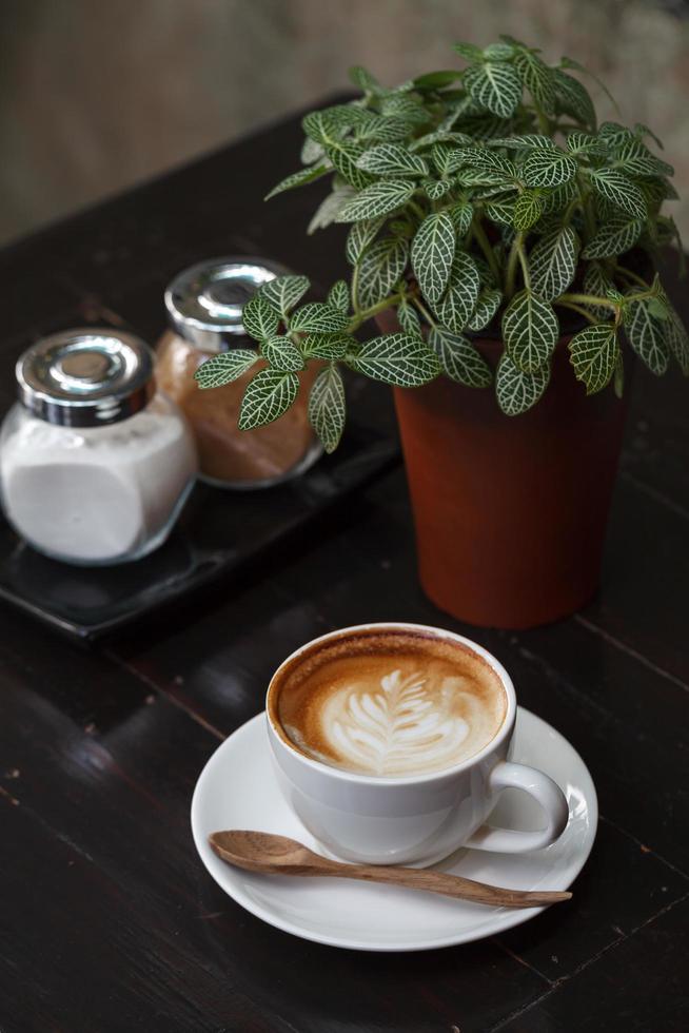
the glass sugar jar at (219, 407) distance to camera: 37.8 inches.
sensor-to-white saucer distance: 30.4 inches.
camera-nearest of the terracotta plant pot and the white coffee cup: The white coffee cup.
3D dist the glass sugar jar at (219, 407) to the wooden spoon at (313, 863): 10.4 inches.
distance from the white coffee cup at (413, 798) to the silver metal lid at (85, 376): 10.5 inches.
